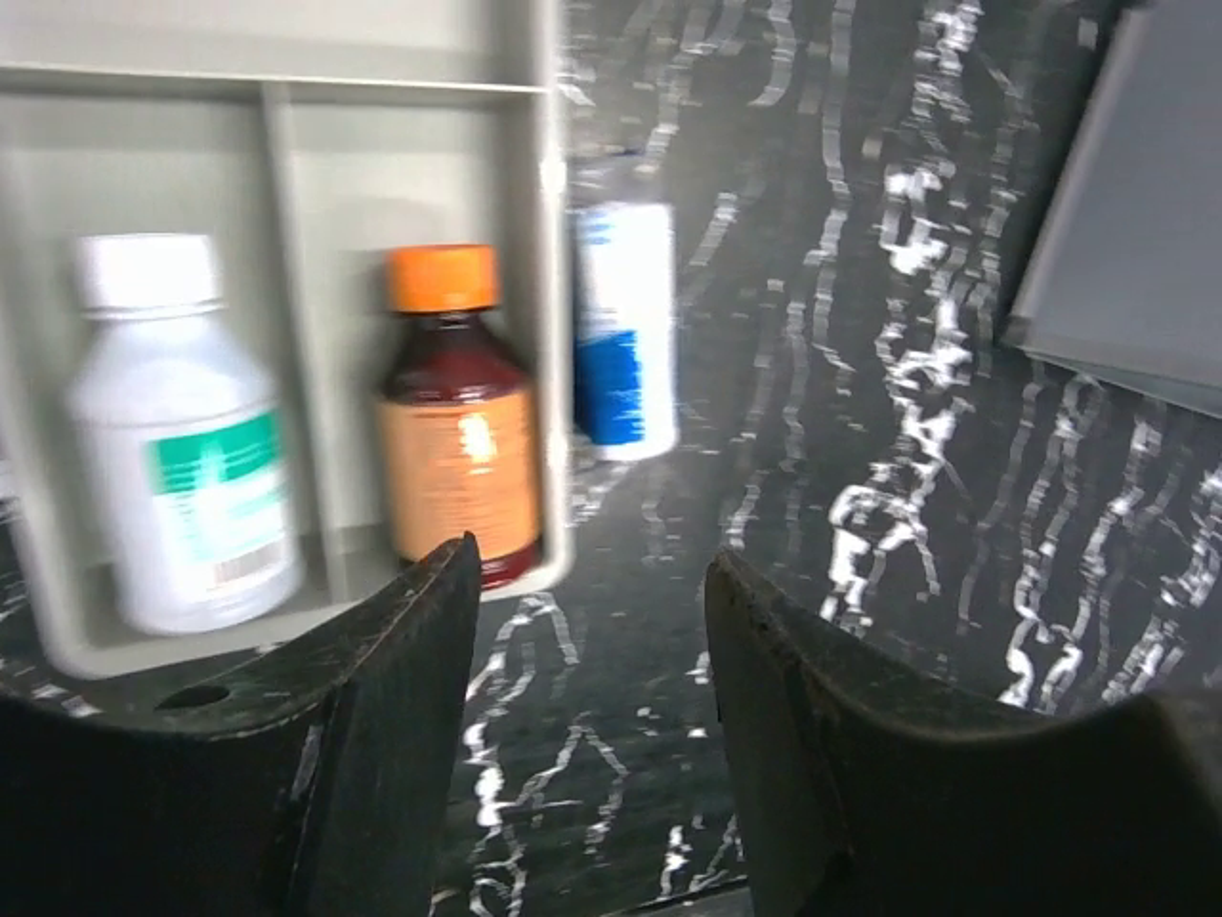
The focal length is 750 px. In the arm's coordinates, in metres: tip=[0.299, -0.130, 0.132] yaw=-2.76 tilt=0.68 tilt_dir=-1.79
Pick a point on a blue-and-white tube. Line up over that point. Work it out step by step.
Blue-and-white tube: at (625, 329)
Spot straight below the gripper: (487, 457)
Gap right in the picture ≈ 0.050 m
Gap up in the picture ≈ 0.031 m
Picture right, in the arm's axes = (cos(yaw), sin(yaw)) = (cos(-2.76), sin(-2.76)) = (-0.928, -0.372)
Picture up, in the arm's axes = (-sin(yaw), cos(yaw)) = (0.372, -0.928)
Move = gap right × picture right + gap up × picture up = 0.050 × (-0.928, -0.372) + 0.031 × (0.372, -0.928) = (-0.035, -0.047) m
Goal = tip + move = (0.299, -0.130) + (-0.035, -0.047) = (0.264, -0.177) m
Length of the move = √((-0.035)² + (-0.047)²) = 0.059 m
Lined up before the move (within 0.02 m)? 0.059 ≥ 0.02, so no
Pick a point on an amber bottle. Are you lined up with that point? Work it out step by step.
Amber bottle: at (455, 444)
Spot straight below the gripper: (487, 457)
Gap right in the picture ≈ -0.009 m
Gap up in the picture ≈ 0.005 m
Picture right, in the arm's axes = (cos(yaw), sin(yaw)) = (cos(-2.76), sin(-2.76)) = (-0.928, -0.372)
Picture up, in the arm's axes = (-sin(yaw), cos(yaw)) = (0.372, -0.928)
Move = gap right × picture right + gap up × picture up = -0.009 × (-0.928, -0.372) + 0.005 × (0.372, -0.928) = (0.010, -0.001) m
Goal = tip + move = (0.299, -0.130) + (0.010, -0.001) = (0.309, -0.131) m
Length of the move = √(0.010² + (-0.001)²) = 0.010 m
Lined up (within 0.02 m)? 0.010 < 0.02, so yes
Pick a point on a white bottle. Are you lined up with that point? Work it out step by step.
White bottle: at (182, 438)
Spot straight below the gripper: (487, 457)
Gap right in the picture ≈ -0.075 m
Gap up in the picture ≈ 0.014 m
Picture right, in the arm's axes = (cos(yaw), sin(yaw)) = (cos(-2.76), sin(-2.76)) = (-0.928, -0.372)
Picture up, in the arm's axes = (-sin(yaw), cos(yaw)) = (0.372, -0.928)
Move = gap right × picture right + gap up × picture up = -0.075 × (-0.928, -0.372) + 0.014 × (0.372, -0.928) = (0.075, 0.015) m
Goal = tip + move = (0.299, -0.130) + (0.075, 0.015) = (0.374, -0.115) m
Length of the move = √(0.075² + 0.015²) = 0.076 m
Lined up (within 0.02 m)? 0.076 ≥ 0.02, so no
